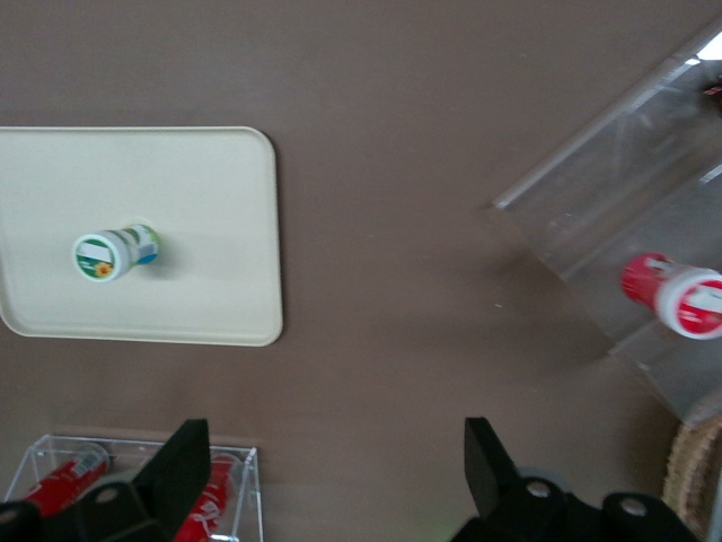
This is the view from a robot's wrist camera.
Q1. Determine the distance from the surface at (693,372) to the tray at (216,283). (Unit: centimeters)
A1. The distance is about 59.8 cm.

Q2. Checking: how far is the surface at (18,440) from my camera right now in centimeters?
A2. 63.9 cm, roughly.

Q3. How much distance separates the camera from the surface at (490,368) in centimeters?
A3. Its depth is about 54.8 cm.

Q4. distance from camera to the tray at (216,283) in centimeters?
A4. Roughly 54.7 cm.

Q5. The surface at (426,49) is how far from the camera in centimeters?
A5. Somewhere near 46.0 cm.

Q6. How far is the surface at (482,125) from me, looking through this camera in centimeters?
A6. Roughly 47.5 cm.

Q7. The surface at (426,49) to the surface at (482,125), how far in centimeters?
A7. Roughly 10.0 cm in a straight line.

